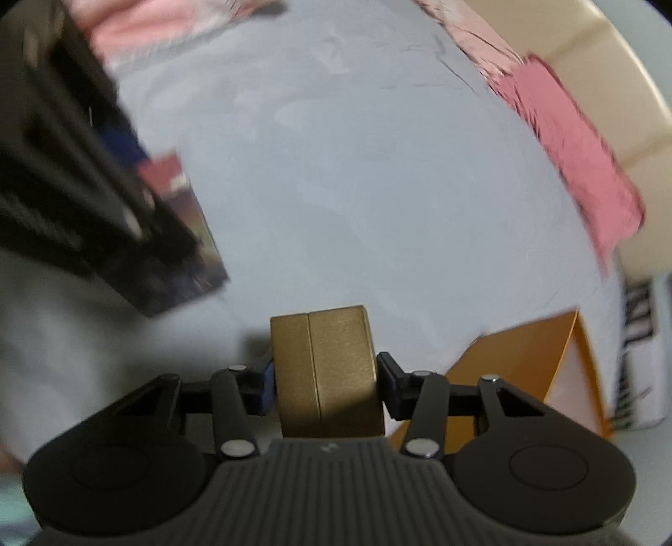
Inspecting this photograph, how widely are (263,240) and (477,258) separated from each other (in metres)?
0.254

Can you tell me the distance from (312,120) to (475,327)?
0.277 m

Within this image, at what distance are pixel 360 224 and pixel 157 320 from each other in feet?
0.613

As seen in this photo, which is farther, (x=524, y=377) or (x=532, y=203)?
(x=532, y=203)

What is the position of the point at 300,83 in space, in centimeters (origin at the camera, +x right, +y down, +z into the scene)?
(-3.4, -23.0, 30.9)

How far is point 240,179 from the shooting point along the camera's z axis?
23.9cm

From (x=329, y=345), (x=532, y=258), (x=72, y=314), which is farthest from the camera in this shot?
(x=532, y=258)

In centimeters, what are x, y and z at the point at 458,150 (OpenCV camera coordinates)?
(19.1, -20.1, 41.6)

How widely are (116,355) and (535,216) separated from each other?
62.9 cm

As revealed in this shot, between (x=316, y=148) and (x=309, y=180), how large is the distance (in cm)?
4.4

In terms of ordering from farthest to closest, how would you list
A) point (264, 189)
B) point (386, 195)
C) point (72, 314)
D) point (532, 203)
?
point (532, 203) > point (386, 195) > point (264, 189) > point (72, 314)

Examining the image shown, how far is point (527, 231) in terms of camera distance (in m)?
0.448

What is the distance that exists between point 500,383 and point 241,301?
0.173 m

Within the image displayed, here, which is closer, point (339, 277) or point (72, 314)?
point (72, 314)

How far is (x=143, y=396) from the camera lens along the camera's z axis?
2.95 inches

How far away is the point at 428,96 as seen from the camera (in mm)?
436

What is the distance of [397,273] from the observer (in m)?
0.283

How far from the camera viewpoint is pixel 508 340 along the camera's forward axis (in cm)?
24.0

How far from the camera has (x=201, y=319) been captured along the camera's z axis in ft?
0.646

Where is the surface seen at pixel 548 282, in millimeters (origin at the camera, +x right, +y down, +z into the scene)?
(365, -4, 440)

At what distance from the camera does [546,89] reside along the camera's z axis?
67.7cm

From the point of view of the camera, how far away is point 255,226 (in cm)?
23.4

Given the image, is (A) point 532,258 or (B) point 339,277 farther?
(A) point 532,258
